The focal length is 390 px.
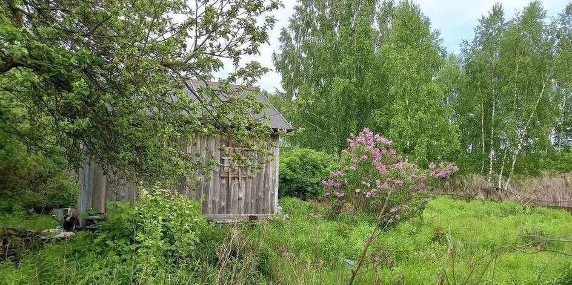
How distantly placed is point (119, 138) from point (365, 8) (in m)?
17.0

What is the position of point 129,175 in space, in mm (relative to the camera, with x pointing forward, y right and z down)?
(4699, -1877, 401)

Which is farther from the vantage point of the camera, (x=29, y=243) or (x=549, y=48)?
(x=549, y=48)

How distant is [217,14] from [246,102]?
993 millimetres

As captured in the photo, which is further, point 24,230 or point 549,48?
point 549,48

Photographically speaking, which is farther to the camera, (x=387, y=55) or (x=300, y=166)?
(x=387, y=55)

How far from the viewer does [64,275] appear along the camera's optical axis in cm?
225

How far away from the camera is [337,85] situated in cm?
1761

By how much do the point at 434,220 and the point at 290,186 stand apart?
205 inches

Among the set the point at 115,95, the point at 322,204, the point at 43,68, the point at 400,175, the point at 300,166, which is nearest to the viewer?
the point at 43,68

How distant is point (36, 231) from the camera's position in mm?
6211

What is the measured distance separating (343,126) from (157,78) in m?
15.0

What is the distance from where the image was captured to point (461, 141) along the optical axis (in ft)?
67.3

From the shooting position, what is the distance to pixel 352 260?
5.73 metres

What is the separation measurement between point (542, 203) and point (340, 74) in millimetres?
9667

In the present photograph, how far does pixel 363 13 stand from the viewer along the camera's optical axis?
18.9 metres

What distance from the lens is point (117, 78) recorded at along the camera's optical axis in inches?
152

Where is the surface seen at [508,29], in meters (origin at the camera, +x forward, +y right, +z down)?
(18.17, 10.33, -5.27)

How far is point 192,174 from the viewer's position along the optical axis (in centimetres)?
482

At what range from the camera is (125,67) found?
3645 mm

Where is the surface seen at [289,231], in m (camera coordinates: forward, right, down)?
(7.05, 0.06, 1.61)

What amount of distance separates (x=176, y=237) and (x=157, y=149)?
3.57 ft

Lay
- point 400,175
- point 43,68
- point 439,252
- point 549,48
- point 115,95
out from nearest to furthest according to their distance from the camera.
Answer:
point 43,68, point 115,95, point 439,252, point 400,175, point 549,48
